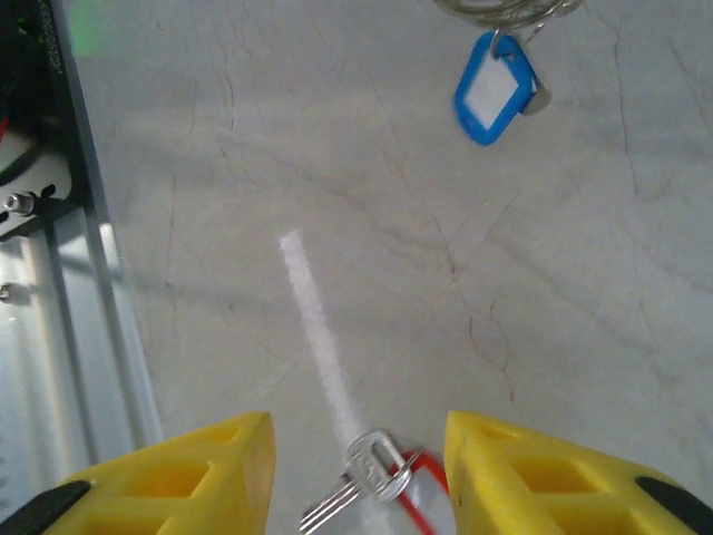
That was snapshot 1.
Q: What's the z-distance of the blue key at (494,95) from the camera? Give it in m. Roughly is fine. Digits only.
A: 0.15
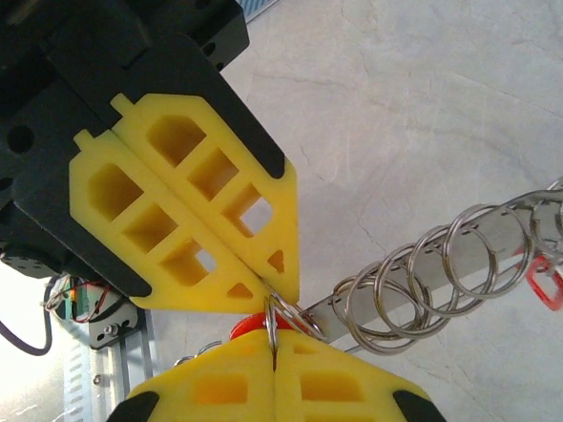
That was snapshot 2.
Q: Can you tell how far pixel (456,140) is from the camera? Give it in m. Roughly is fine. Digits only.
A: 0.31
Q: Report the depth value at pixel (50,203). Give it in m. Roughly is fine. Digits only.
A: 0.08
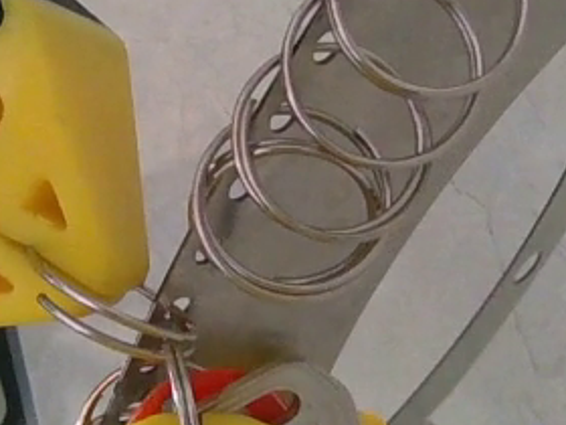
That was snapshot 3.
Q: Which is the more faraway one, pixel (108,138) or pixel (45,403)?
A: pixel (45,403)
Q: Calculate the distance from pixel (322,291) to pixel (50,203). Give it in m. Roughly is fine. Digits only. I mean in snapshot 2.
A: 0.26
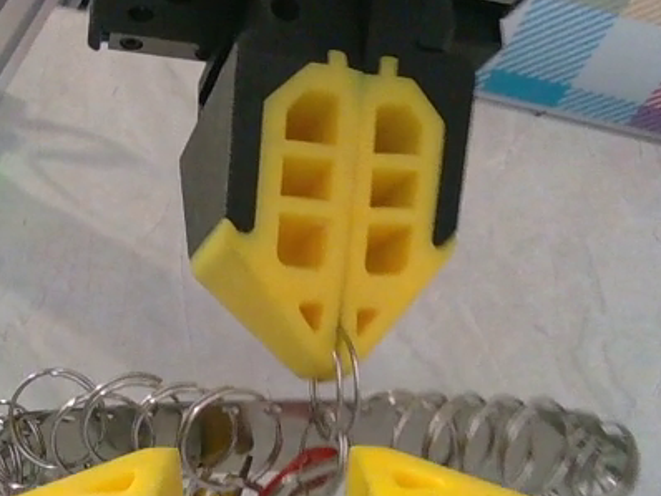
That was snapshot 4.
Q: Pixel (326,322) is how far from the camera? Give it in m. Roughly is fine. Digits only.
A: 0.13
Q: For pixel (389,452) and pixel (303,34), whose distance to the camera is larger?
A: pixel (303,34)
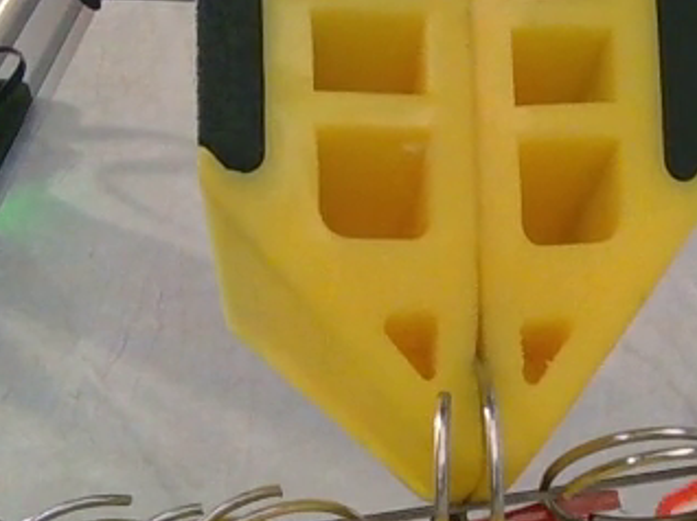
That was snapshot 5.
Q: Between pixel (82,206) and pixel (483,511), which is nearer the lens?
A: pixel (483,511)
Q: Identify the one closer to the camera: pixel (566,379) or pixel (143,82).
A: pixel (566,379)
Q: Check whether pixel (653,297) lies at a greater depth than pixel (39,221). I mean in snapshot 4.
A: Yes
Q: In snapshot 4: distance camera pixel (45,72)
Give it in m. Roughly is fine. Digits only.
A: 0.50
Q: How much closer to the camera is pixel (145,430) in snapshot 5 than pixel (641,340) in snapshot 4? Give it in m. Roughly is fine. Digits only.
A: 0.13
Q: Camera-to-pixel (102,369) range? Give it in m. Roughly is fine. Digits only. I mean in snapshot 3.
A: 0.38
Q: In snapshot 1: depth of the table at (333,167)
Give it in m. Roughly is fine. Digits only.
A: 0.19
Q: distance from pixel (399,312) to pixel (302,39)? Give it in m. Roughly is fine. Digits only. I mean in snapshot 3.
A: 0.22
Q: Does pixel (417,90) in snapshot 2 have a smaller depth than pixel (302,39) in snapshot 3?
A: No
